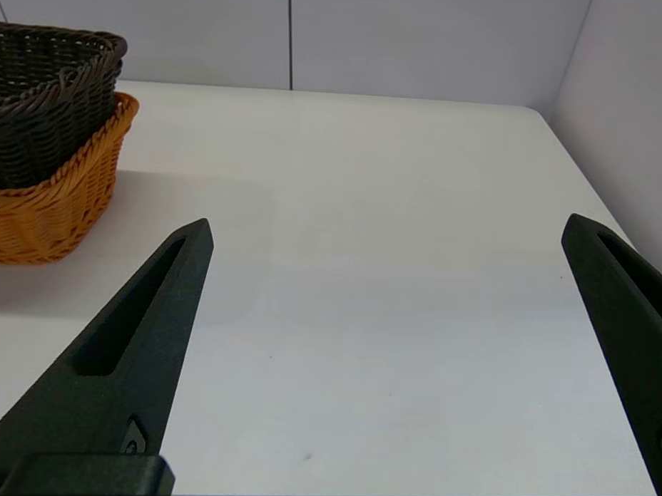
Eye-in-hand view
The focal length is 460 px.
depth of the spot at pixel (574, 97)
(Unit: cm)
63.9 cm

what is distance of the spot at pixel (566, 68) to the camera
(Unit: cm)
66.4 cm

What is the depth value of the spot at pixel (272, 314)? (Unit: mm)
337 mm

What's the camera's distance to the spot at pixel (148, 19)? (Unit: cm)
65.8 cm

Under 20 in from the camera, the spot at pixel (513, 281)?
yep

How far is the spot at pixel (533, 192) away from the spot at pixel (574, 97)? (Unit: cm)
24.4 cm

